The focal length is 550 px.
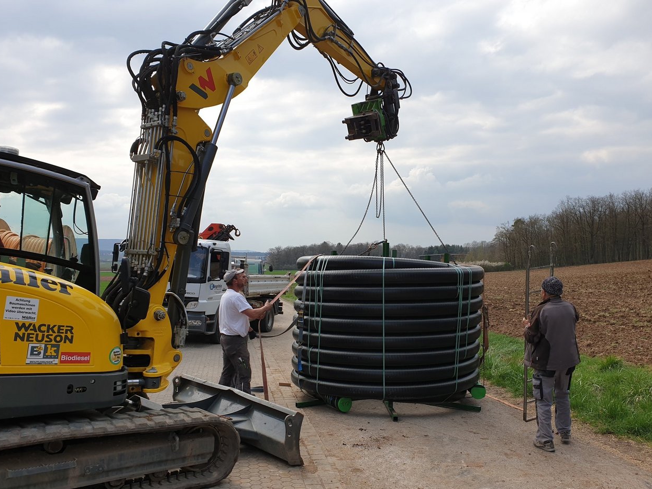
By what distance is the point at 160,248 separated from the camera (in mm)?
5383

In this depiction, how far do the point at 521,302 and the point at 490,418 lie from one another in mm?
15887

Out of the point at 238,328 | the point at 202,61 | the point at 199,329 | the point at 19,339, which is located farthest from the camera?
the point at 199,329

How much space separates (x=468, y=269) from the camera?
743cm

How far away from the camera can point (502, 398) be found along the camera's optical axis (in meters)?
8.22

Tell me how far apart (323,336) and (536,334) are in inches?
103

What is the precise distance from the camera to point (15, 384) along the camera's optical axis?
388cm

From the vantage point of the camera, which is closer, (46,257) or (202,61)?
(46,257)

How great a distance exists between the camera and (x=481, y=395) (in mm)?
7535

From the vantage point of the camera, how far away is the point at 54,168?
4.71m

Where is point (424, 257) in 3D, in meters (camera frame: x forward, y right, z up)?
(8.44, 1.53, -0.20)

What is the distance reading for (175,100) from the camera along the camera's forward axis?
553 centimetres

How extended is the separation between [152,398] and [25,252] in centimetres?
404

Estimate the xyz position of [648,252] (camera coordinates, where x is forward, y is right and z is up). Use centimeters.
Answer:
(6139, 3645, -92)

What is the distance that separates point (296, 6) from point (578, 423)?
6506 mm

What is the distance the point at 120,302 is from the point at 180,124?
1.88 meters

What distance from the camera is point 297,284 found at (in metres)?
7.85

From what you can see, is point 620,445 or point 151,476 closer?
point 151,476

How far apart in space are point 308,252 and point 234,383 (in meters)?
12.4

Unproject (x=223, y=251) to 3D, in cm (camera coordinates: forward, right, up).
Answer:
(1428, -266, -18)

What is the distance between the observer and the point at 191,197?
18.2ft

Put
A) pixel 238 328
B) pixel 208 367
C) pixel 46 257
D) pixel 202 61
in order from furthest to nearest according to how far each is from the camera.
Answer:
1. pixel 208 367
2. pixel 238 328
3. pixel 202 61
4. pixel 46 257

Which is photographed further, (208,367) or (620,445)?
(208,367)
